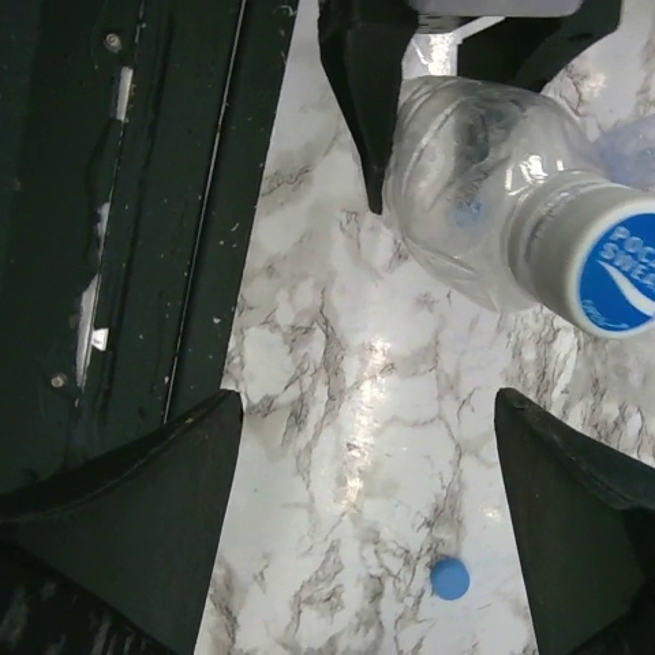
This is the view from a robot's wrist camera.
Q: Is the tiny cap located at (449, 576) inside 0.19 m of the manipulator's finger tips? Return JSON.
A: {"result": false}
